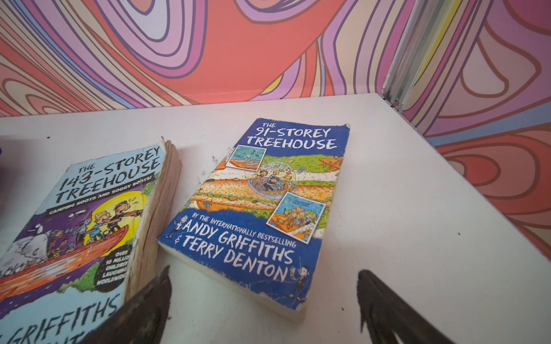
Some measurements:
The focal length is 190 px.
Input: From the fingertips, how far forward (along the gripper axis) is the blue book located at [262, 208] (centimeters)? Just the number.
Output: 8.3
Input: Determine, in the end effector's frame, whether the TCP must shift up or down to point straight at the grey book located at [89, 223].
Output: down
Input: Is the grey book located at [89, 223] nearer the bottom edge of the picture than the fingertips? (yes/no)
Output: No
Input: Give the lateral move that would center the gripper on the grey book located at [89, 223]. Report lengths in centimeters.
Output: 16.8 to the left
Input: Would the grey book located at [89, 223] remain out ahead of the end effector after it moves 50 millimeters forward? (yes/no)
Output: Yes
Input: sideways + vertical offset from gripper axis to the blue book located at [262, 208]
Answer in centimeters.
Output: 0.7 to the left, 2.1 down
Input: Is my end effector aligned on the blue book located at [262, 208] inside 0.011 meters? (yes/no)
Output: No
